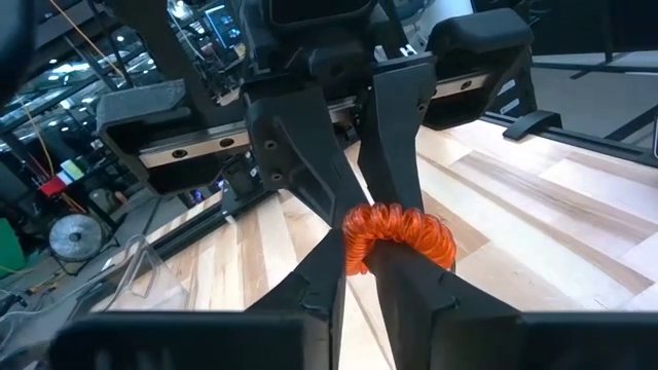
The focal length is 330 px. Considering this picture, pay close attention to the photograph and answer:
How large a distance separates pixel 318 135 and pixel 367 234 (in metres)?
0.05

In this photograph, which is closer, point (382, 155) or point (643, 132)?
point (382, 155)

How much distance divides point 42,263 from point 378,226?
4819mm

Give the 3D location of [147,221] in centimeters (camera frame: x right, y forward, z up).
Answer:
(-189.8, 341.9, -34.4)

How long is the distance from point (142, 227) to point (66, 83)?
5.912 feet

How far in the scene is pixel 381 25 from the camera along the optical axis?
0.14 metres

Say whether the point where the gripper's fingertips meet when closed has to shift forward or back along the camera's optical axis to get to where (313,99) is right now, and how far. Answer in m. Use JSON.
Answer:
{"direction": "forward", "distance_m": 0.022}

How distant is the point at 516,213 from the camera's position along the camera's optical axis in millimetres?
310

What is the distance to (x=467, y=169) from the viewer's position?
0.40 metres

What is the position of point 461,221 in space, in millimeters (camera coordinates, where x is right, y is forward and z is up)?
(132, 338, -34)

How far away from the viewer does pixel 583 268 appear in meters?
0.24

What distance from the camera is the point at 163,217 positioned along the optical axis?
10.796 ft

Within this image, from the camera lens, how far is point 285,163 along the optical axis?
142 mm

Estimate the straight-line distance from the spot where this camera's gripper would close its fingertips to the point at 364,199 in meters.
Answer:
0.02

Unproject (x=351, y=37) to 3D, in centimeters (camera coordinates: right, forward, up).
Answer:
(0.8, 13.3, 6.0)

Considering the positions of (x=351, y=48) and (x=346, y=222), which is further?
(x=351, y=48)

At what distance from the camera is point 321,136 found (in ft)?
0.42

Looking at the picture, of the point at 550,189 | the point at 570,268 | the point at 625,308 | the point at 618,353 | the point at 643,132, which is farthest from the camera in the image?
the point at 643,132

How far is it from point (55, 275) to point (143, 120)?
14.389 feet

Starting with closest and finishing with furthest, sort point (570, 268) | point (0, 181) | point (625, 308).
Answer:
1. point (625, 308)
2. point (570, 268)
3. point (0, 181)

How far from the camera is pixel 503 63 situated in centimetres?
15.3

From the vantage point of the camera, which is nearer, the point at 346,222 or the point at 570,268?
the point at 346,222

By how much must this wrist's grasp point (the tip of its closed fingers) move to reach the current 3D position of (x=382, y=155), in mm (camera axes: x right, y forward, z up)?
(10, 21, 32)

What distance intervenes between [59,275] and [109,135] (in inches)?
172.14

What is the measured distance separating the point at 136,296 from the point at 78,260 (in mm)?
3808

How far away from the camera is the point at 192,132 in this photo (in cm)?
13.7

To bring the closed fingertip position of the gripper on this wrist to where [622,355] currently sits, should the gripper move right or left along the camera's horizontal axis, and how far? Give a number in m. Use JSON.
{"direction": "right", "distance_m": 0.022}
